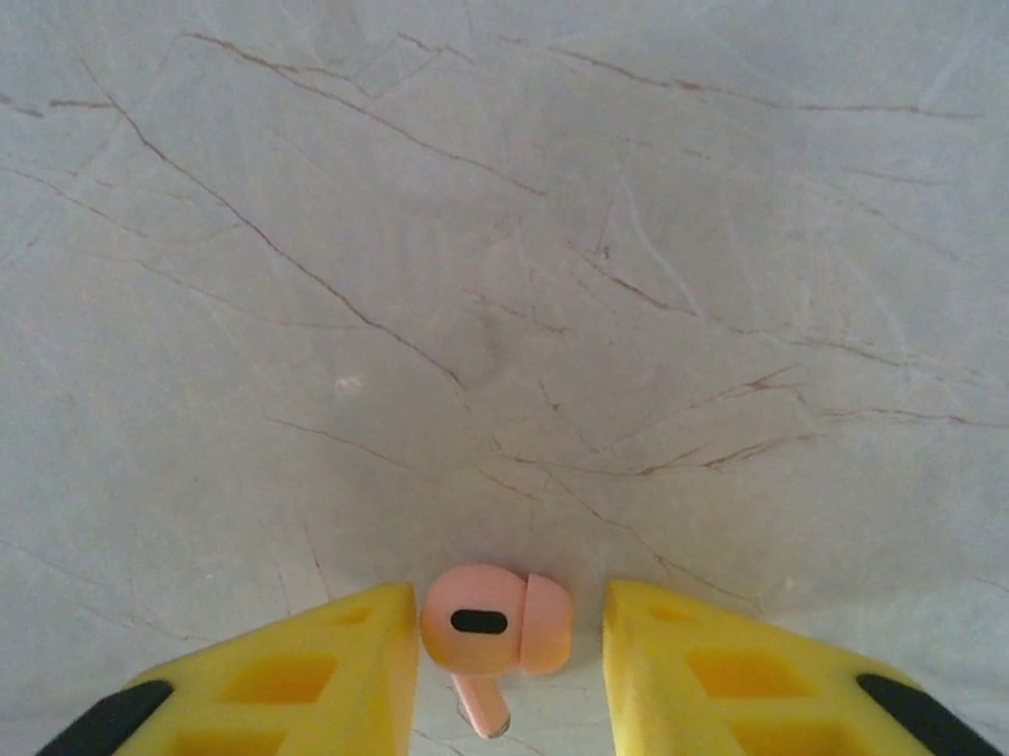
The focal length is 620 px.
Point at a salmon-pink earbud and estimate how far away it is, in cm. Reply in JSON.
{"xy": [492, 622], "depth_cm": 8.3}
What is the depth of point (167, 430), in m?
0.099
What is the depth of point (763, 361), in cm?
7.5
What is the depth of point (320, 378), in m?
0.090
